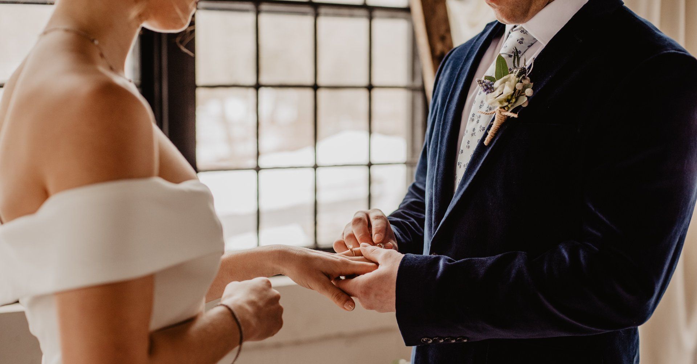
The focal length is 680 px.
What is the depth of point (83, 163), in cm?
75.9
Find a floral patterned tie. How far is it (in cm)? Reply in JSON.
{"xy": [480, 105], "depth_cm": 126.8}
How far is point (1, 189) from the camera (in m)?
0.827
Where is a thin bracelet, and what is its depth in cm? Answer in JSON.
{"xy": [238, 328], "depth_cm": 92.0}
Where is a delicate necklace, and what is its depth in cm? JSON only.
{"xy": [92, 41], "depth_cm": 86.2}
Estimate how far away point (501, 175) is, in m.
1.126
